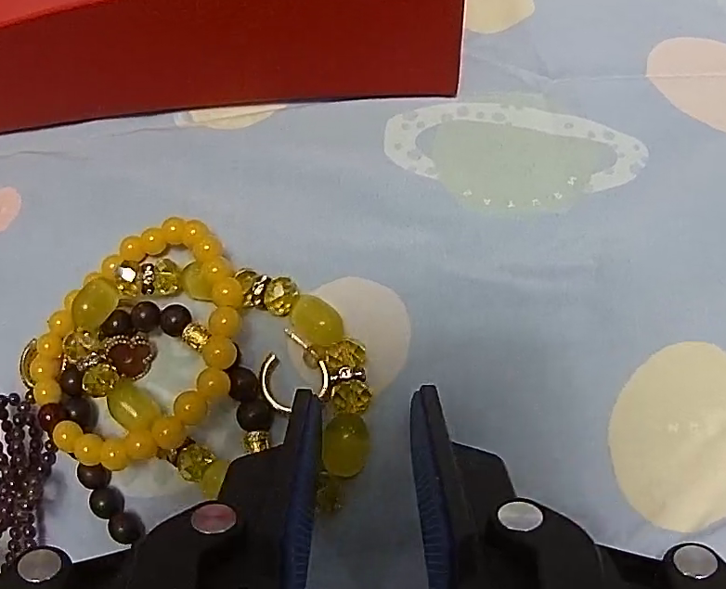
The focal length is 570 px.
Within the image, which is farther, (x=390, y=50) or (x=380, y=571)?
(x=390, y=50)

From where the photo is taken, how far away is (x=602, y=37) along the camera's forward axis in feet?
0.543

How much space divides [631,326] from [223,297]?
0.099m

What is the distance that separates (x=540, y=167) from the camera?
0.149m

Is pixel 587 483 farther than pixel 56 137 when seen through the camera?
No

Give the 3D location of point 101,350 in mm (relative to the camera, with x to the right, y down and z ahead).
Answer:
(-64, 14, 132)

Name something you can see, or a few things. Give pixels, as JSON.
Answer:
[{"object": "beaded bracelets", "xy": [180, 350]}]

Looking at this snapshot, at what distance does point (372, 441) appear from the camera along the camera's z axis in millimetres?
127

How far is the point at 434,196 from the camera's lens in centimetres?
14.9

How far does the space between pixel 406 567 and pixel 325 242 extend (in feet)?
0.268

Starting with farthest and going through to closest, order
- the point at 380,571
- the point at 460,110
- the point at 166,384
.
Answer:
1. the point at 460,110
2. the point at 166,384
3. the point at 380,571

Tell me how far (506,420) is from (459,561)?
6.0cm

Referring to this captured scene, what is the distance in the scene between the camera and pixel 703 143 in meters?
0.146

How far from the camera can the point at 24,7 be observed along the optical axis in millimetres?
214

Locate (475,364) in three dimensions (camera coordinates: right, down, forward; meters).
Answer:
(0.026, 0.016, 0.131)

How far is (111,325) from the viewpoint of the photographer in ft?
0.446

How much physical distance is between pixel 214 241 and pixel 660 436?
11.9 cm

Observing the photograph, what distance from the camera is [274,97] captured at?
0.163 meters
